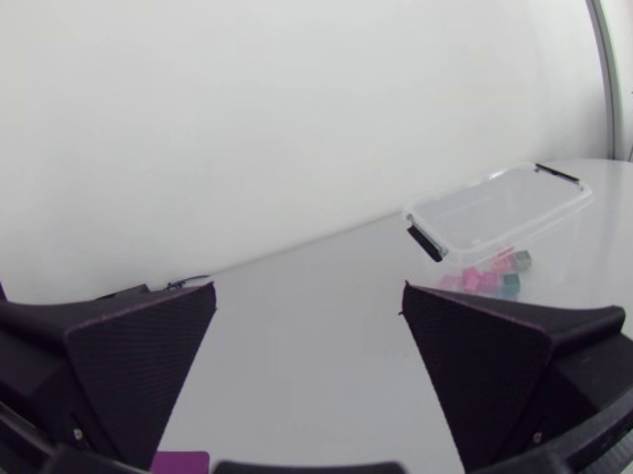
the container at (478, 210) vs the point at (350, 179) nearer camera	The container at (478, 210).
the point at (131, 289) vs the point at (343, 283) nearer camera	The point at (343, 283).
viewer distance to the point at (331, 133)	73 centimetres.
